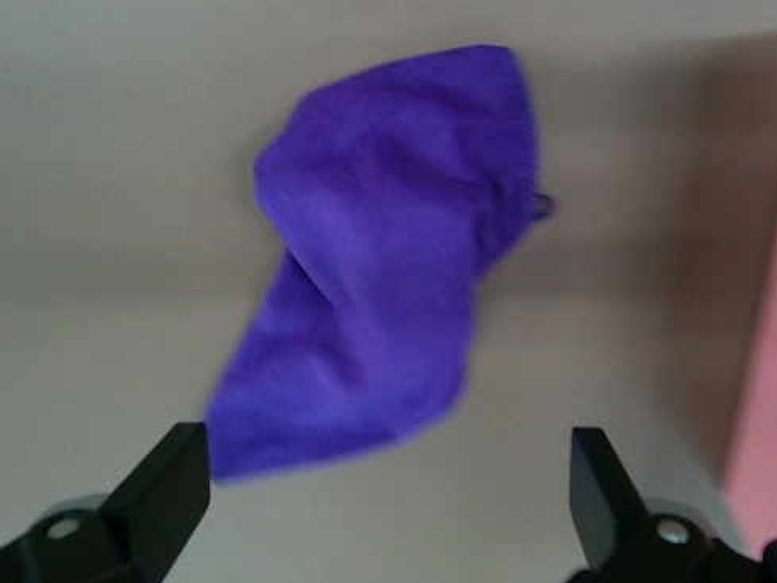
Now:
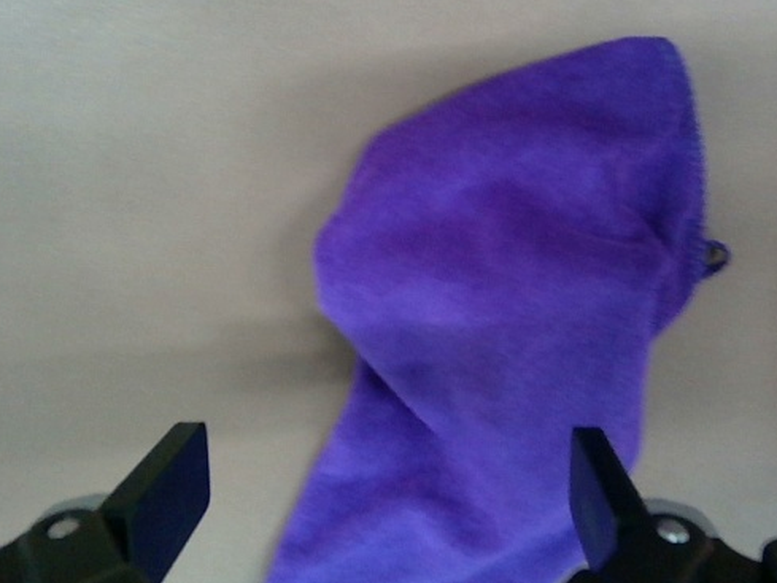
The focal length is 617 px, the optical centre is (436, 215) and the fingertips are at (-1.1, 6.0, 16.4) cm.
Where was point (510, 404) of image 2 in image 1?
[378, 285]
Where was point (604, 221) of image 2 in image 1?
[453, 168]
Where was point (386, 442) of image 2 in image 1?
[300, 308]
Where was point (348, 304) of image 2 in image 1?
[274, 204]
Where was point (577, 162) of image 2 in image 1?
[437, 126]
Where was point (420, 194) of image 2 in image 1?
[326, 135]
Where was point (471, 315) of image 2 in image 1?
[351, 218]
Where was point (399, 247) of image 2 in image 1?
[308, 168]
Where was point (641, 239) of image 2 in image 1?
[477, 184]
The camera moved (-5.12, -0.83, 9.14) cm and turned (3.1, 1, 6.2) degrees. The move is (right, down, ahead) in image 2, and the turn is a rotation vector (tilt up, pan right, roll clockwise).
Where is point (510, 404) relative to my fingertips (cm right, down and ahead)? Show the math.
Match in image 1: (378, 285)
Lens distortion: small
Corrected for the turn = (378, 285) rotated by (-3.1, -1, -6.2) degrees = (376, 326)
Disparity in x = 376 − 510 = -134 px
Pixels from centre = 376 − 436 = -60 px
Depth = (focal length × move right − pixels from centre × move ahead) ÷ disparity = (617 × (-5.12) − (-60) × 9.14) ÷ (-134) = (-3159.04 − (-548.4)) ÷ (-134) = -2610.64 ÷ (-134) = 19.5 cm
Right of the camera = (x − centre x) × depth ÷ focal length = (510 − 436) × 19.5 ÷ 617 = 2.3 cm
Down from the camera = (y − centre y) × depth ÷ focal length = (404 − 215) × 19.5 ÷ 617 = 6.0 cm
From the fingertips = (right, down, depth) − fingertips = (2.3, 6.0, 19.5) − (-1.1, 6.0, 16.4) = (3.4, 0.0, 3.1) cm
Between the fingers? no
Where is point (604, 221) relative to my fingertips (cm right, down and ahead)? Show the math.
Match in image 1: (453, 168)
Lens distortion: small
Corrected for the turn = (453, 168) rotated by (-3.1, -1, -6.2) degrees = (439, 200)
Disparity in x = 439 − 604 = -165 px
Pixels from centre = 439 − 436 = 3 px
Depth = (focal length × move right − pixels from centre × move ahead) ÷ disparity = (617 × (-5.12) − 3 × 9.14) ÷ (-165) = (-3159.04 − 27.42) ÷ (-165) = -3186.46 ÷ (-165) = 19.3 cm
Right of the camera = (x − centre x) × depth ÷ focal length = (604 − 436) × 19.3 ÷ 617 = 5.3 cm
Down from the camera = (y − centre y) × depth ÷ focal length = (221 − 215) × 19.3 ÷ 617 = 0.2 cm
From the fingertips = (right, down, depth) − fingertips = (5.3, 0.2, 19.3) − (-1.1, 6.0, 16.4) = (6.4, -5.8, 2.9) cm
Between the fingers? no
